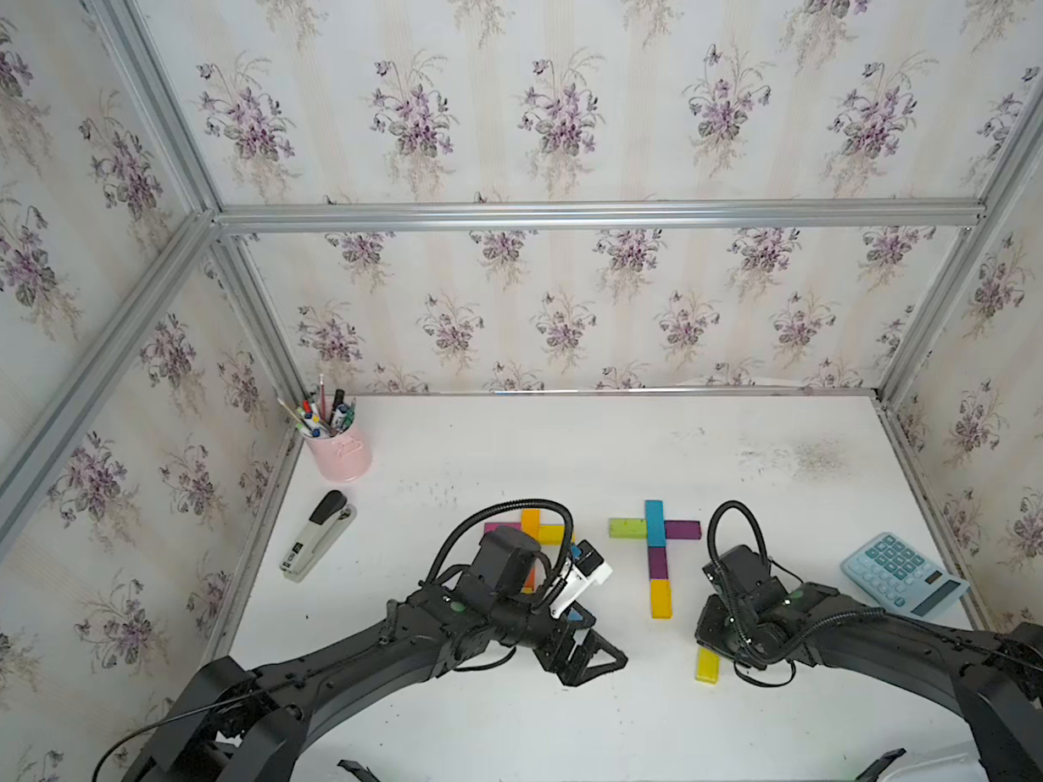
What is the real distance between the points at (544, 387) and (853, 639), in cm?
82.4
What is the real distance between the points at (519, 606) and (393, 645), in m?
0.187
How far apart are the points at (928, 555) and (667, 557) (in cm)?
42.7
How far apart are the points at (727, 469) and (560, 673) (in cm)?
55.6
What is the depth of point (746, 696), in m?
0.865
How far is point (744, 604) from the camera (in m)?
0.706
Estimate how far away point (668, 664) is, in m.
0.892
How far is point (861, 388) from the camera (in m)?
1.282
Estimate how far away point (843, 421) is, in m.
1.225
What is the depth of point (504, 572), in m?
0.673
